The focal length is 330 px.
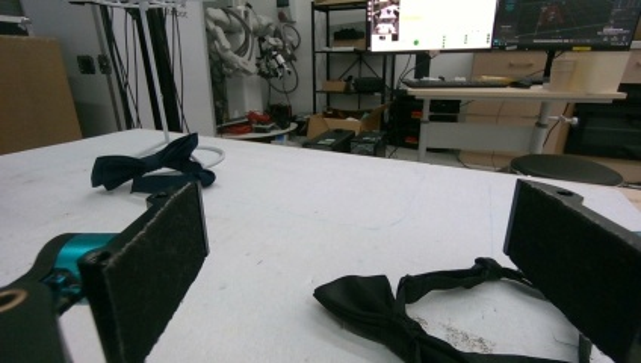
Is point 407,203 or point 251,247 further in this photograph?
point 407,203

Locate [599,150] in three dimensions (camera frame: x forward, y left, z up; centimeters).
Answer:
(210.4, -179.9, 19.6)

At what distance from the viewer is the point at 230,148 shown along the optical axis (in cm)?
51.8

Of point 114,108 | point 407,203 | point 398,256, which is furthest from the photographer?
point 114,108

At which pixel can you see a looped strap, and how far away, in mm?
[422, 307], 188 mm

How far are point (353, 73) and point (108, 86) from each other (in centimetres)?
218.5

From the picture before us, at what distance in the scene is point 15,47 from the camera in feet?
4.869

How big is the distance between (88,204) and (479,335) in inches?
13.91

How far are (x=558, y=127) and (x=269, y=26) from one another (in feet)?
8.104

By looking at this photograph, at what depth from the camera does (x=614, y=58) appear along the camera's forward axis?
1.183 m

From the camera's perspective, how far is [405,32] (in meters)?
1.618

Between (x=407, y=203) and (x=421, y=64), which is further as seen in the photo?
(x=421, y=64)

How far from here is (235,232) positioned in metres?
0.271

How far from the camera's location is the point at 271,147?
521mm

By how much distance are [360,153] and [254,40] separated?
1755 millimetres

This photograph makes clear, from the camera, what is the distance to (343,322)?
0.177 m

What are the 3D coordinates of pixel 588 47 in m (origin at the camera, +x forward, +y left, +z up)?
(1.441, -1.184, 0.588)

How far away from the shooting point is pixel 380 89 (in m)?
2.951
